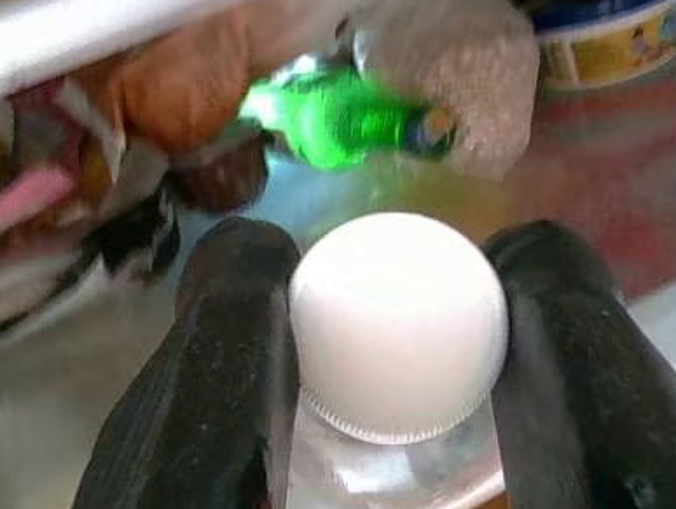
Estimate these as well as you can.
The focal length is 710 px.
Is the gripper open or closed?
The gripper is partly open, with its fingers on either side of a white cap.
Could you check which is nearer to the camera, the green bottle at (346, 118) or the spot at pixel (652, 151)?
the spot at pixel (652, 151)
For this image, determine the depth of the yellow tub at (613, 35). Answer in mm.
413 millimeters
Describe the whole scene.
Two dark gripper fingers are on either side of a round white cap with a ridged edge, which seems to sit on something clear. Behind it, a green bottle lies on its side among blurry objects, including a brownish one and a pale grey lump. Part of a yellow and blue container shows at the top right.
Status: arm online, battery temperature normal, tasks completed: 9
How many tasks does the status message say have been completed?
The status message says 9 tasks have been completed.
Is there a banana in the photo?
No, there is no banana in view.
